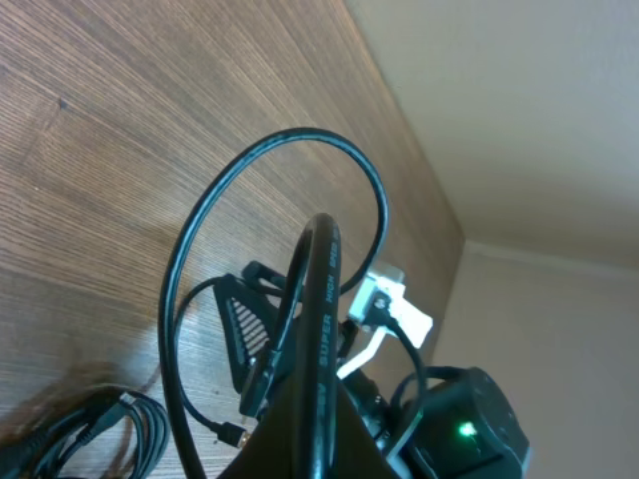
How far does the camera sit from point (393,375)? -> It's 79.6 cm away.
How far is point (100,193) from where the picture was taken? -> 29.2 cm from the camera.
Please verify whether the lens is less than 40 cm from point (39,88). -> yes
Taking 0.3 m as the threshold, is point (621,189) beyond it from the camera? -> yes
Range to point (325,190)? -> About 51.3 cm from the camera.
